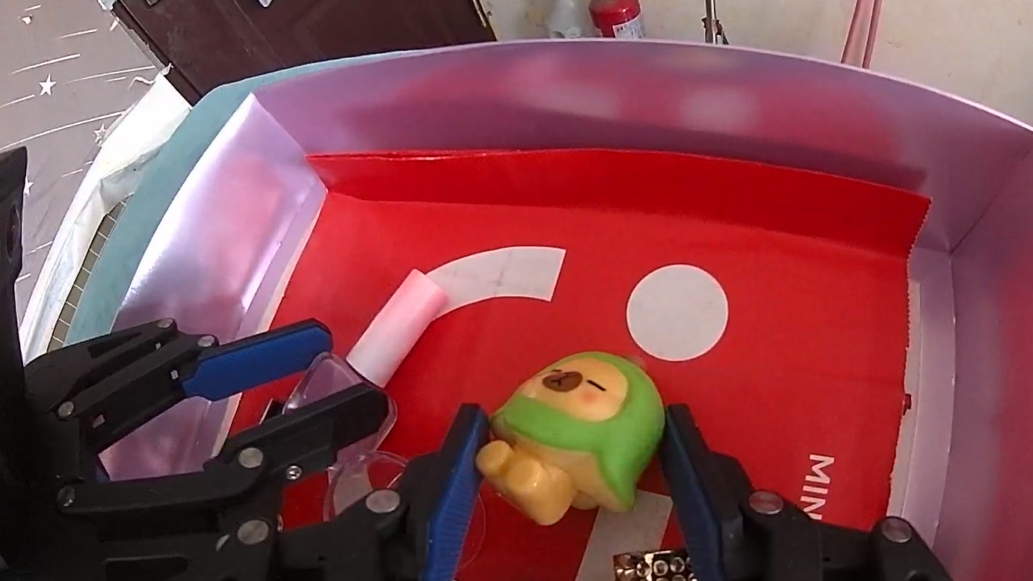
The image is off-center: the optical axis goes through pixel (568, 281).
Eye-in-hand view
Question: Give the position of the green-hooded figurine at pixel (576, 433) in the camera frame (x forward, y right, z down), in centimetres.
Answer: (9.7, 0.1, 2.9)

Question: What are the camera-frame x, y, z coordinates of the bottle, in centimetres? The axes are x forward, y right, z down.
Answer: (105.5, -2.1, -72.2)

